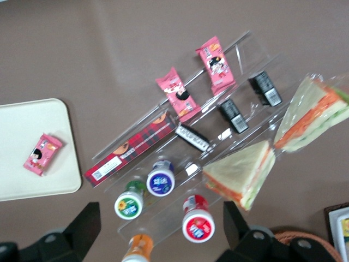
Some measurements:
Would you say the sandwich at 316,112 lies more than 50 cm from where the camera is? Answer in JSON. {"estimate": false}
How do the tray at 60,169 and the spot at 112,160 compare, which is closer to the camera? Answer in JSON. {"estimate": "spot at 112,160"}
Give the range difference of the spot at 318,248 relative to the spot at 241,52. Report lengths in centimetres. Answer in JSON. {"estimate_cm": -45.3}
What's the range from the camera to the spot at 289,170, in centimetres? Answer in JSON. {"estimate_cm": 58.1}
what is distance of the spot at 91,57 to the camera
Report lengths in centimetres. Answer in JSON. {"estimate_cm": 54.6}
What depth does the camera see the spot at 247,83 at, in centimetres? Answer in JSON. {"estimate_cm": 54.9}
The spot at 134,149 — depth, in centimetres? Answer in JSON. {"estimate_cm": 46.3}
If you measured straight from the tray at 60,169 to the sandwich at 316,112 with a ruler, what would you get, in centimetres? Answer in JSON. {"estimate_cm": 62.1}
